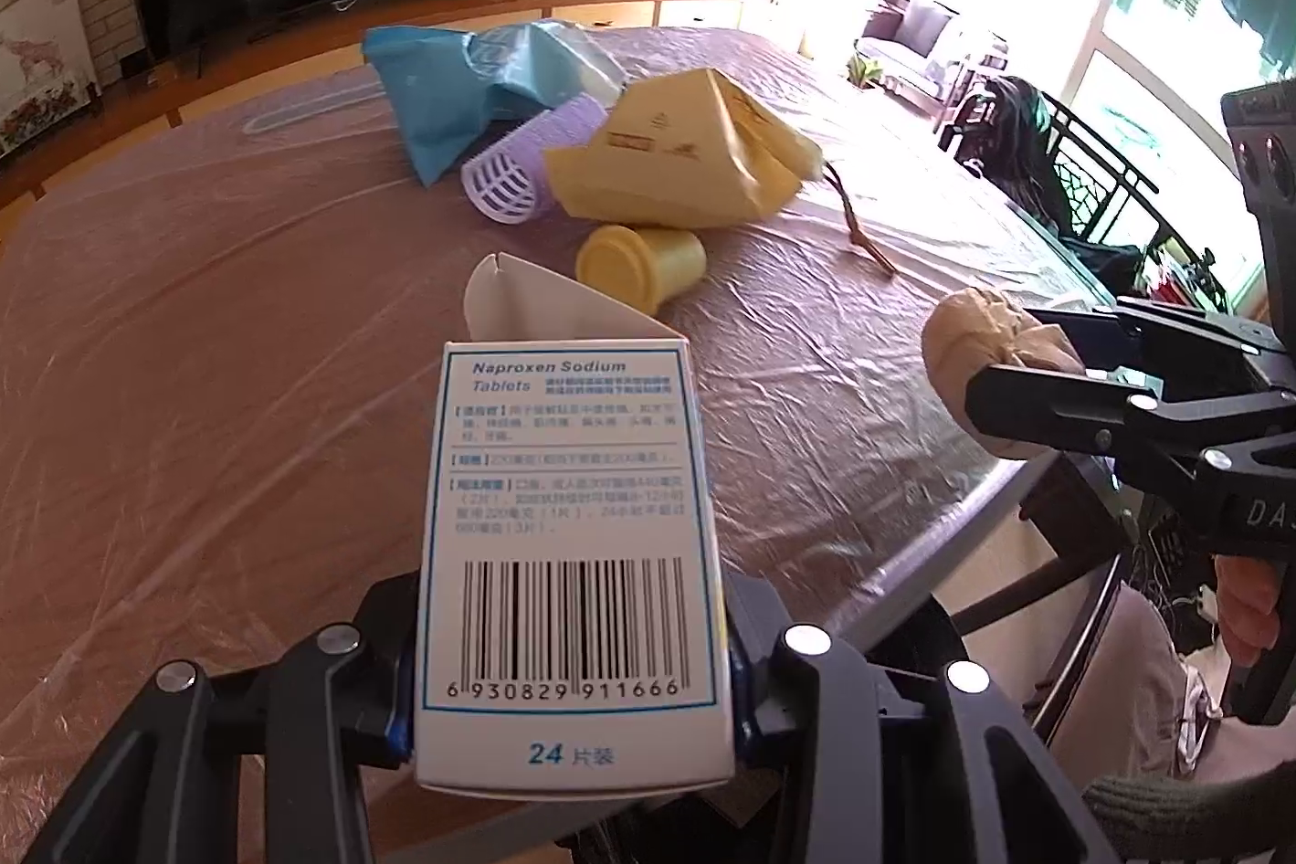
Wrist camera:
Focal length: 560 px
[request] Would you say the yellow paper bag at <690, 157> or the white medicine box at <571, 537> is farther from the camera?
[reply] The yellow paper bag
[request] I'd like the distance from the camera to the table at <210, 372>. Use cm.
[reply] 18.0 centimetres
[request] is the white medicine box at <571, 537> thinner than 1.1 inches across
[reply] No
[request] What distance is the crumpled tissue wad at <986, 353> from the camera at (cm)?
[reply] 11.0 centimetres
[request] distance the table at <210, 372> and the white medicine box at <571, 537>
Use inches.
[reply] 6.8 inches
